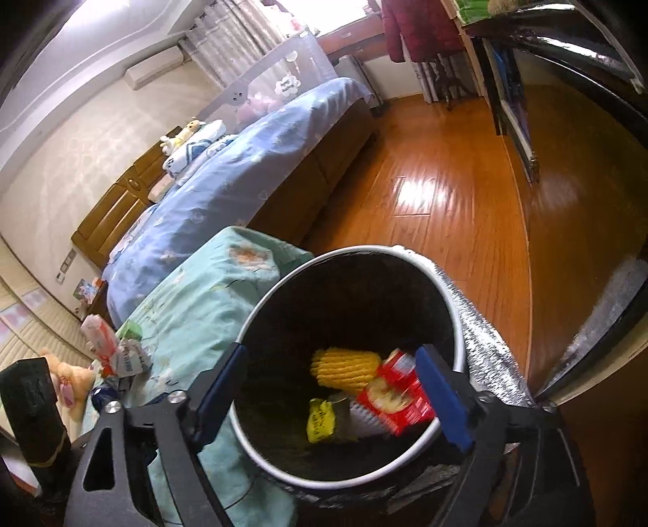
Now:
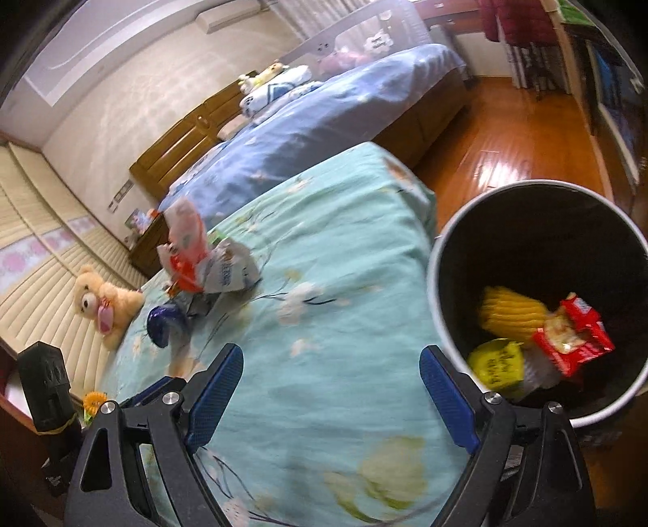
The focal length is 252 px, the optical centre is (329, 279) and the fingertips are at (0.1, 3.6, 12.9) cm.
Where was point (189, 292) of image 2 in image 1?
[113, 376]
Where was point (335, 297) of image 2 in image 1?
[178, 380]
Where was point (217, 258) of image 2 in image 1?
[120, 353]
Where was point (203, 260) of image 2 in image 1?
[113, 354]
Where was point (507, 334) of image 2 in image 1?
[340, 388]
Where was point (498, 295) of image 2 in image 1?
[323, 358]
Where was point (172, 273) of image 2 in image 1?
[101, 361]
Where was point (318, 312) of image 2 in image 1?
[171, 391]
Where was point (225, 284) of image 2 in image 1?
[129, 370]
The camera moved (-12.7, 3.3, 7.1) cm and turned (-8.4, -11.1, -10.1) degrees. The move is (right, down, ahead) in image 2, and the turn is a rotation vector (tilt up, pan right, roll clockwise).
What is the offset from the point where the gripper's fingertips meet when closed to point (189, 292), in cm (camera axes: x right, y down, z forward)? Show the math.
In image 1: (113, 376)
Lens distortion: too large to triangulate
Depth ≈ 26.4 cm
Right of the camera ≈ -16.6 cm
Down from the camera ≈ 1.6 cm
Offset = (right, down, depth) − fingertips = (-16.6, 1.6, 26.4) − (0.1, 3.6, 12.9) = (-16.7, -2.0, 13.5) cm
Between the fingers? no
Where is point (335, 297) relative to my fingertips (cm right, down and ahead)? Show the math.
In image 1: (178, 380)
Lens distortion: too large to triangulate
Depth ≈ 17.6 cm
Right of the camera = (x − centre x) × depth ÷ focal length = (335 − 329) × 17.6 ÷ 252 = 0.4 cm
Down from the camera = (y − centre y) × depth ÷ focal length = (297 − 279) × 17.6 ÷ 252 = 1.3 cm
Offset = (right, down, depth) − fingertips = (0.4, 1.3, 17.6) − (0.1, 3.6, 12.9) = (0.3, -2.3, 4.7) cm
Between the fingers? no
